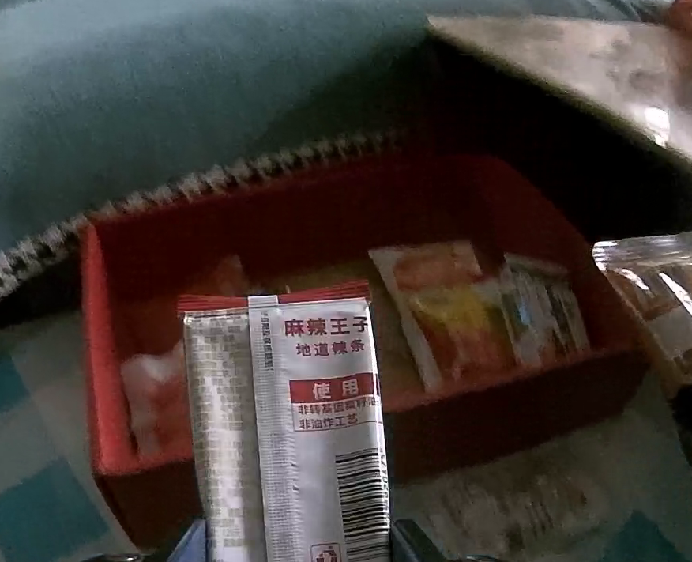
what's the gap in depth from the red box at pixel (452, 434) to the teal blanket at pixel (175, 74)
Report lengths in m.
0.078
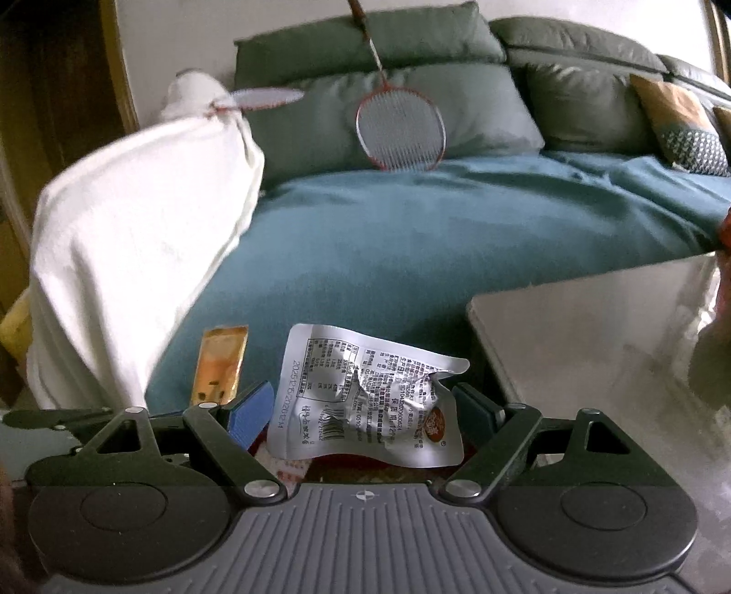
what's the gap in depth from the pale tabletop at pixel (594, 356) to point (548, 124)
Report lengths in m.
0.558
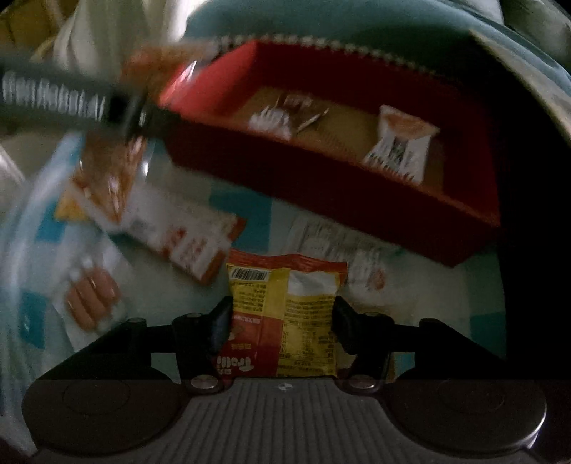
what's the gap in depth from the yellow-and-red snack packet at pixel (286, 296) to point (388, 205)
Report lengths in m.
0.040
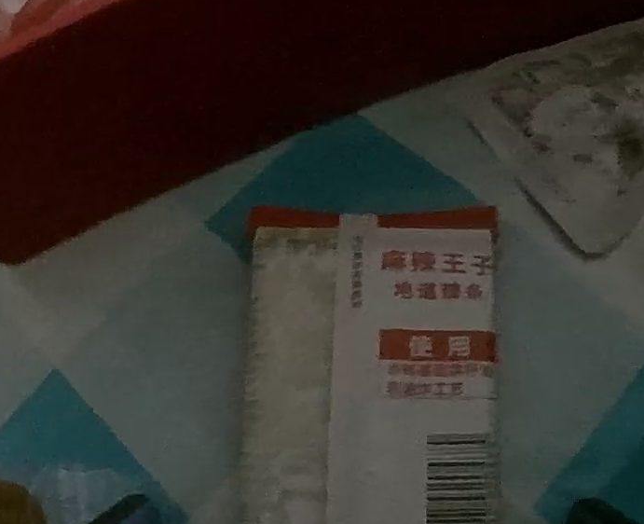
what's the gap in depth from the long red-and-white packet at pixel (369, 426) to the blue-and-white checked cloth at pixel (29, 351)
Report lengths in m.
0.031
